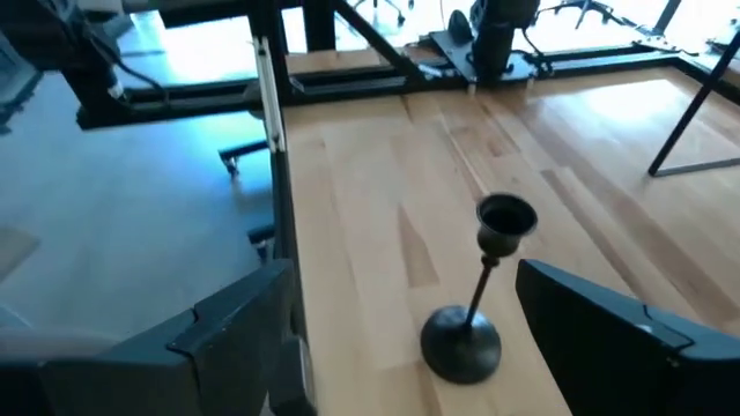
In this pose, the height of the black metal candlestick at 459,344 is 6.7 inches.
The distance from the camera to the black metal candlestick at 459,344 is 12.0 inches.
